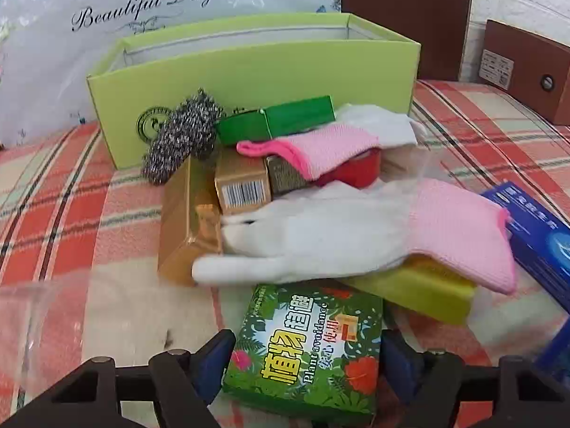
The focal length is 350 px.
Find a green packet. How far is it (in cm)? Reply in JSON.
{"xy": [305, 357], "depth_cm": 13.3}
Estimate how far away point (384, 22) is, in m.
0.388
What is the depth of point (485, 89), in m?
0.433
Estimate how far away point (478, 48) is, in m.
0.461
